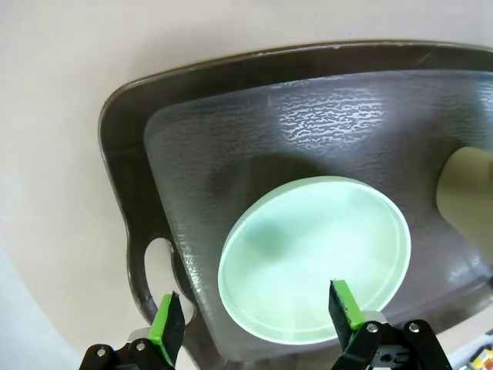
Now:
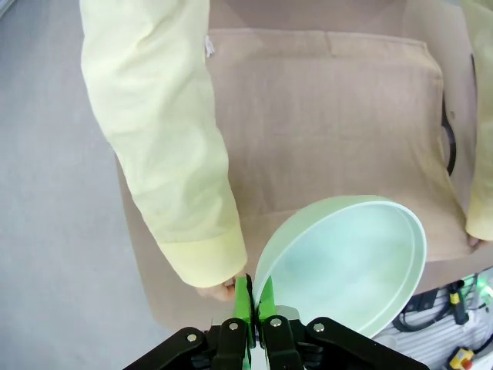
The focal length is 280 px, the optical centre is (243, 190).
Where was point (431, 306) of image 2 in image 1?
hidden
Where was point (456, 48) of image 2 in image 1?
out of view
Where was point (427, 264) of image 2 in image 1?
[481, 312]
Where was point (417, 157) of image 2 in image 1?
out of view
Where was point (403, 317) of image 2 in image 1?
hidden
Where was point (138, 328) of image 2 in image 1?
hidden
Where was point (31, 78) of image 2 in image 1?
out of view
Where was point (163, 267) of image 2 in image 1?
out of view
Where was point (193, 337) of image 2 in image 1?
on the gripper
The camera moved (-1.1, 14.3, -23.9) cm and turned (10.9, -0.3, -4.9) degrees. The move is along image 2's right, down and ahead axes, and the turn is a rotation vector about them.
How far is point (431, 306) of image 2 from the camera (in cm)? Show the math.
Same point in image 1: hidden, so can't triangulate
Depth by eye ≈ 66.0 cm
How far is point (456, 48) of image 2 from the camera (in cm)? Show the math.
Same point in image 1: out of view, so can't triangulate
Depth by eye ≈ 42.2 cm
